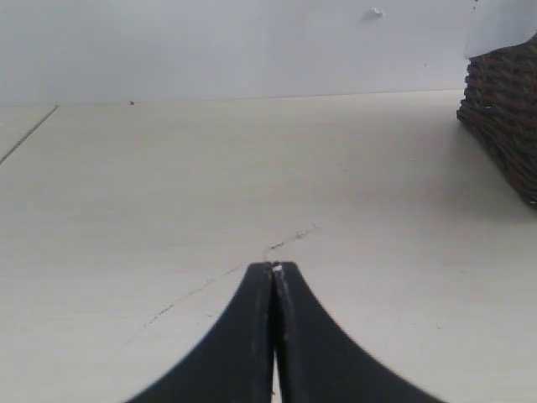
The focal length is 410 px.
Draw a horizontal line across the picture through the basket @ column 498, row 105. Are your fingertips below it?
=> yes
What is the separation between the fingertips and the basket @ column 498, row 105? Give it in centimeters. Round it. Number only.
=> 42
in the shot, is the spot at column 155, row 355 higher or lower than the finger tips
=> lower
